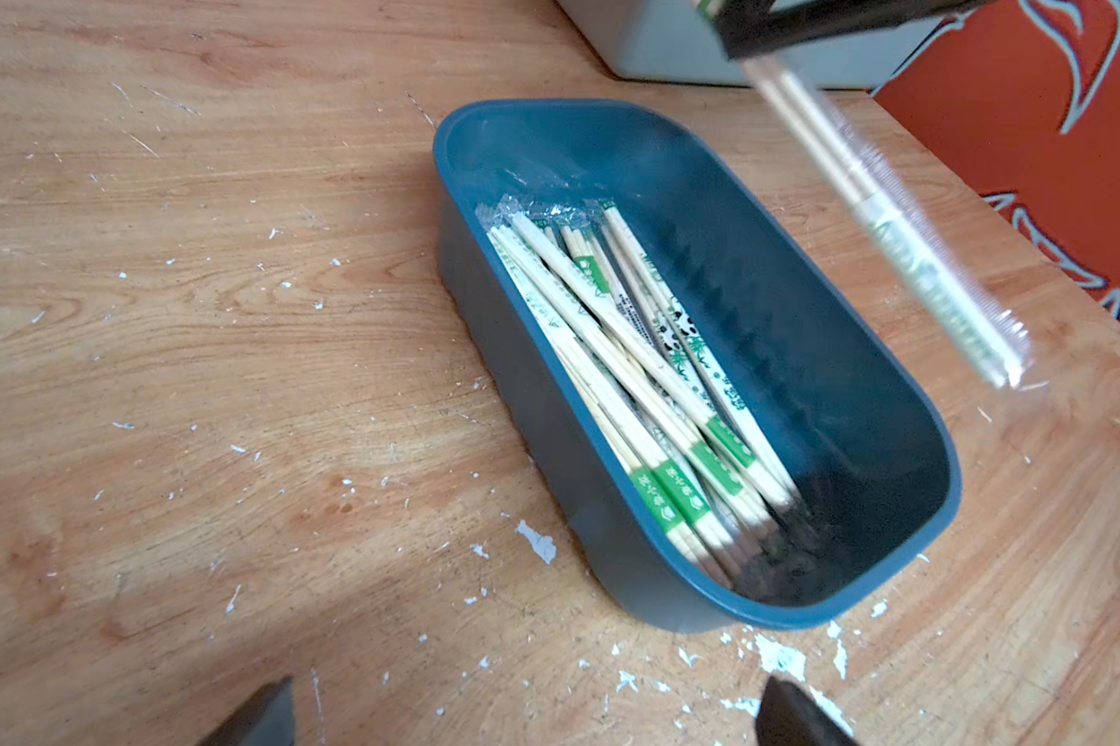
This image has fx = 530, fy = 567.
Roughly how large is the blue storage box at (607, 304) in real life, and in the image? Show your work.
Physical size: about 23.3 cm
Edge pixels: (449, 116), (858, 601)
Size in pixels = sqrt((858 - 449)^2 + (601 - 116)^2) = 634 px
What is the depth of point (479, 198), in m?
0.28
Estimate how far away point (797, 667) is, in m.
0.22
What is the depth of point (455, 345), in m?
0.26
